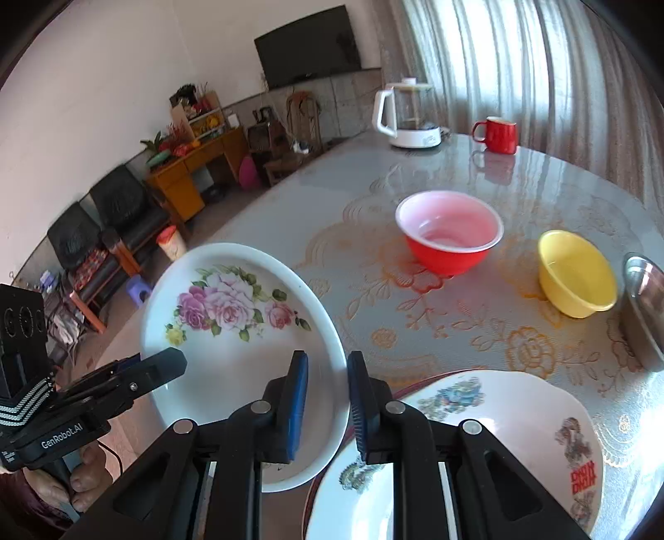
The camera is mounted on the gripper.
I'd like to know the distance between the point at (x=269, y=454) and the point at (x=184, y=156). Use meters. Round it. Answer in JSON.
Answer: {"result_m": 2.79}
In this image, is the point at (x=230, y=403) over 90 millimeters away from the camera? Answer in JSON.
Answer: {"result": true}
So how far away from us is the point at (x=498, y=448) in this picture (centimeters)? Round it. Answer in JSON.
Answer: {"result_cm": 5}
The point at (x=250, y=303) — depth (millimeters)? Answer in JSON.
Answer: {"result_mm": 139}
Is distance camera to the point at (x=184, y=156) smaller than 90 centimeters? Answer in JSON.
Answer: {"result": false}
